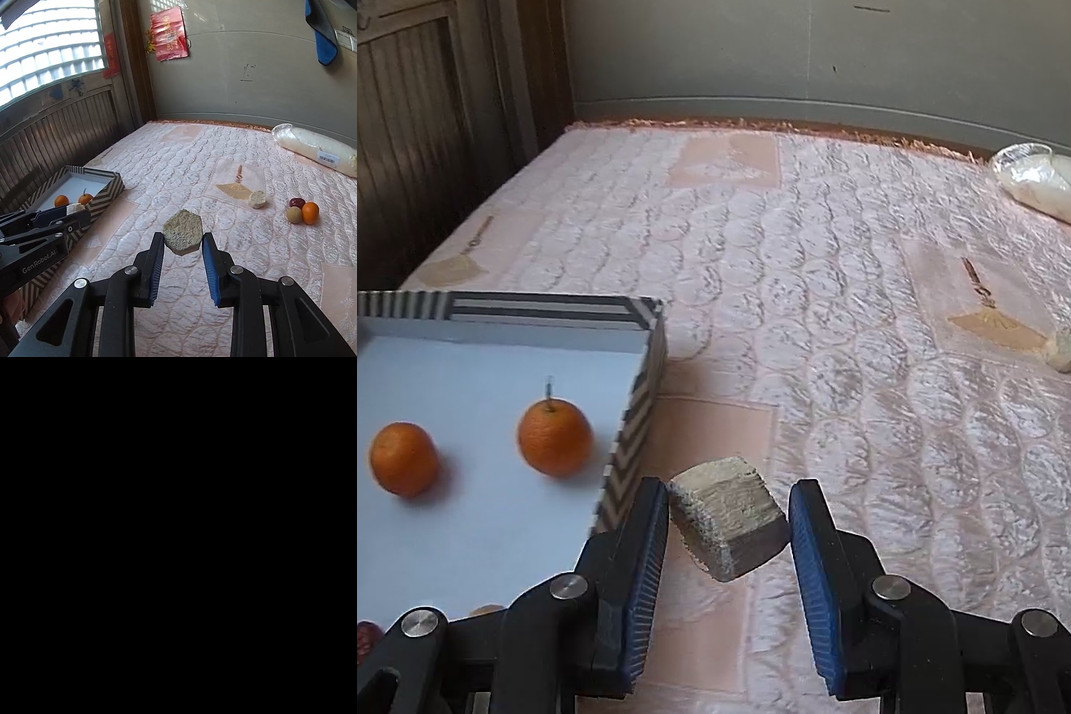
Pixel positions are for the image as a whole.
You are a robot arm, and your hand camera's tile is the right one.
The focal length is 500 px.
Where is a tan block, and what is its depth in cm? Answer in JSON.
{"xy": [728, 530], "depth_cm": 10.8}
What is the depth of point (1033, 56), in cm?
54.7
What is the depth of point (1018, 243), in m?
0.368
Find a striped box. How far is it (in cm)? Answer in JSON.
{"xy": [644, 406], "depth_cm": 21.2}
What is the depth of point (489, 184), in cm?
60.1
